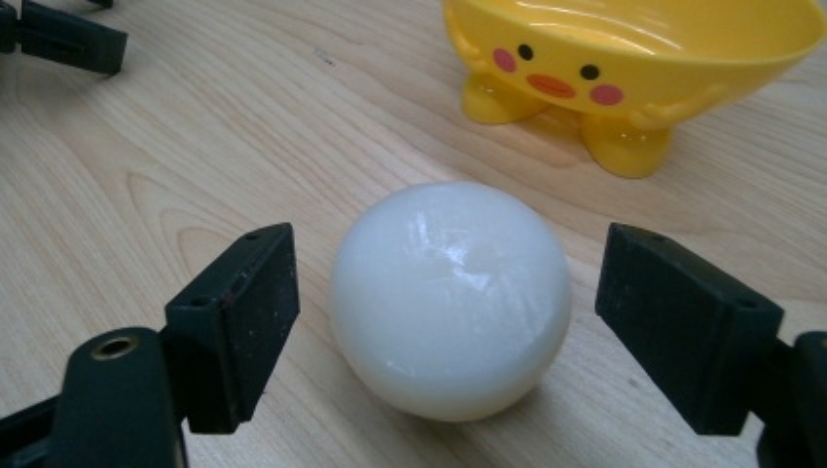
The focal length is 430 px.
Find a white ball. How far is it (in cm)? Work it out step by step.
Location: (451, 297)
Opposite edges: (332, 301), (568, 301)
Apparent size = 568 - 332 = 236 px
Real size ≈ 6.0 cm
Distance = focal length · real size / apparent size = 430 · 6.0 / 236 = 10.9 cm
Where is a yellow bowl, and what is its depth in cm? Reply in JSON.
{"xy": [636, 63], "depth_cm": 12.1}
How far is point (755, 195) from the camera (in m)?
0.16
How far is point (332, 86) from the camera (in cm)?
20.8
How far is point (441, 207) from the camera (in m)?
0.12
